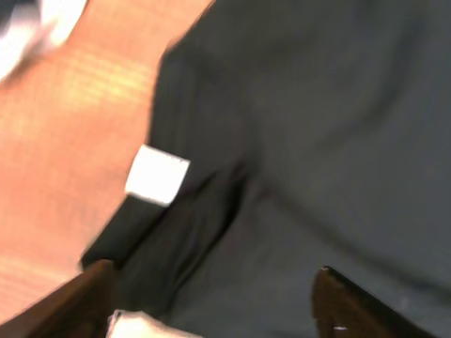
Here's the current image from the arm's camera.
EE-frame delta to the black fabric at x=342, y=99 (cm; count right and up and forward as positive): (9.3, 2.0, 15.3)
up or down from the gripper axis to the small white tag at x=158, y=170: down
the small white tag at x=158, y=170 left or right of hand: left
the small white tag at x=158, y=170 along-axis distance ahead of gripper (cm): 13.2
